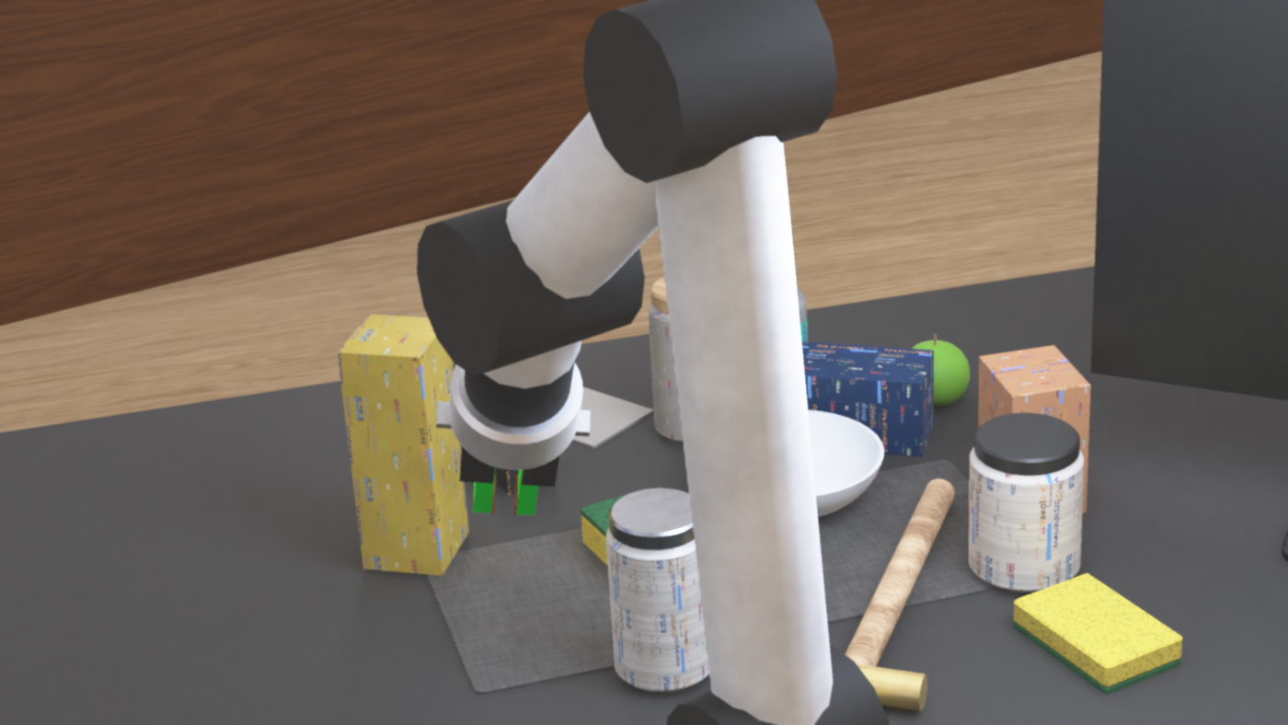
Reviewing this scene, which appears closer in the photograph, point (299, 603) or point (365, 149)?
point (299, 603)

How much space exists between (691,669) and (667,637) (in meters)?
0.037

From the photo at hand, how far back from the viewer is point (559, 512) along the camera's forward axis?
2032mm

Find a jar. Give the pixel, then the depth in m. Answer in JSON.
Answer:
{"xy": [1026, 501], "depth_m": 1.828}

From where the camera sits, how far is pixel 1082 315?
233.3cm

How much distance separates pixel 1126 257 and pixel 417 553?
0.628 metres

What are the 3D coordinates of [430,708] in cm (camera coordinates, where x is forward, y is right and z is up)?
(177.2, -16.1, -26.0)

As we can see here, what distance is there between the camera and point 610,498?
2049 mm

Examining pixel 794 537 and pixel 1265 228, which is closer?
pixel 794 537

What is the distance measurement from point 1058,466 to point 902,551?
0.489 ft

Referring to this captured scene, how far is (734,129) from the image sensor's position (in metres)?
1.234

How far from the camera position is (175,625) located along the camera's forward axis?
74.71 inches

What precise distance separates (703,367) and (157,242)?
3.513 meters

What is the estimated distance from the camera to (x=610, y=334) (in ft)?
14.377

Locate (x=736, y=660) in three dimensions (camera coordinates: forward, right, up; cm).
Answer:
(136.1, 5.3, -17.2)

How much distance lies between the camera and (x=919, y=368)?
6.824 feet

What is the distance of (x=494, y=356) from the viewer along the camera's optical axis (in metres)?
1.354

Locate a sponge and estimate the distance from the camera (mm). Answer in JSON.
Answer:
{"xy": [1098, 633], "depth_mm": 1770}

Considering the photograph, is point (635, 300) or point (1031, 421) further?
point (1031, 421)
